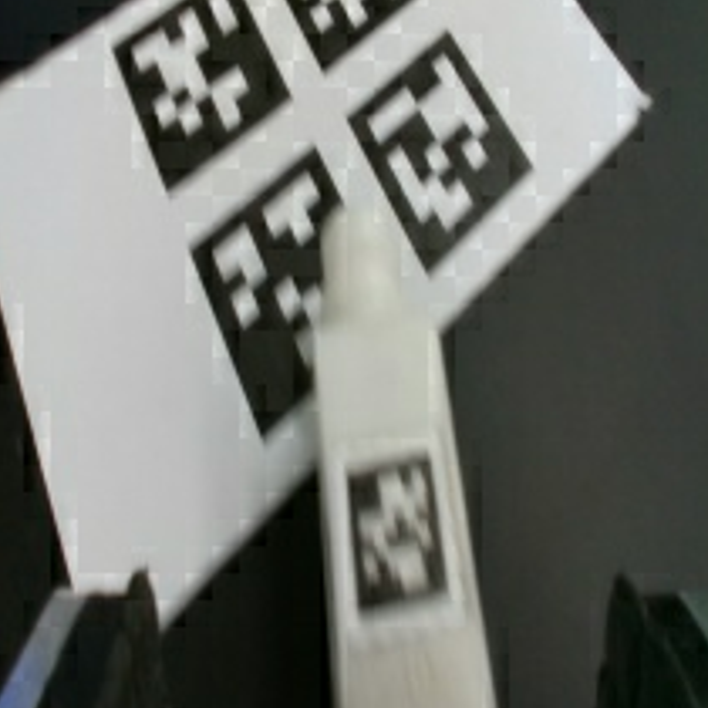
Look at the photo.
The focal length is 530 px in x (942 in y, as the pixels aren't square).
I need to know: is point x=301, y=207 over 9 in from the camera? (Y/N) N
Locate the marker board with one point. x=173, y=284
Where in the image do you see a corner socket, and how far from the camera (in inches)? No corner socket in view
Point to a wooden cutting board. Wooden cutting board not visible
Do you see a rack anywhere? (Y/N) N
